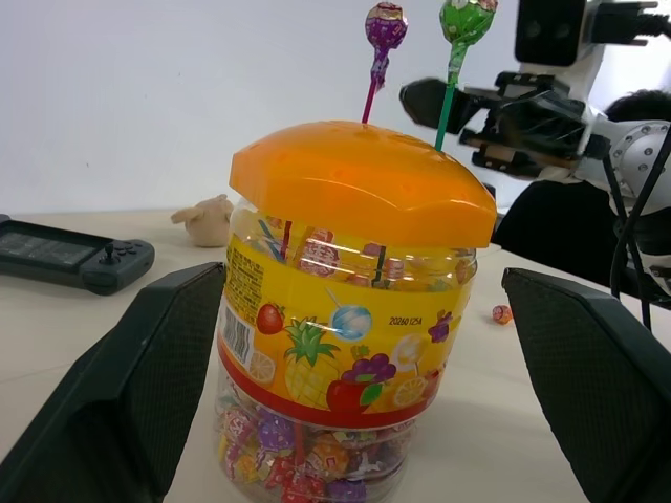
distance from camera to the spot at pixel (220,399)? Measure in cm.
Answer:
23.5 cm
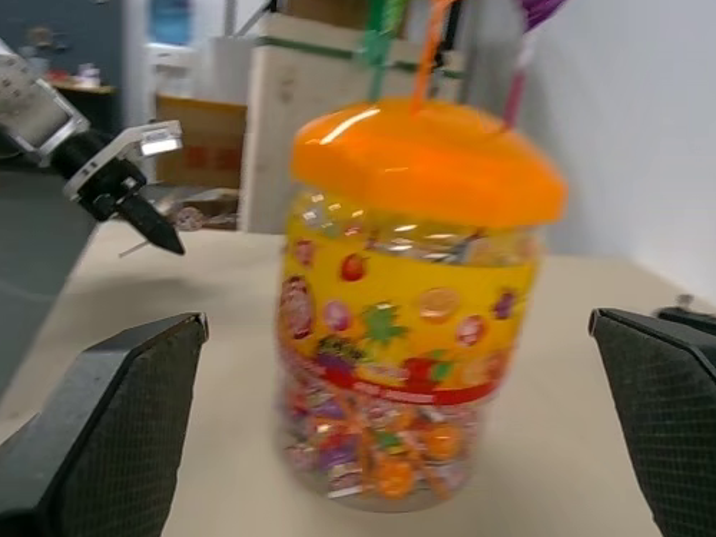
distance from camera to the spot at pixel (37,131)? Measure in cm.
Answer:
48.7 cm
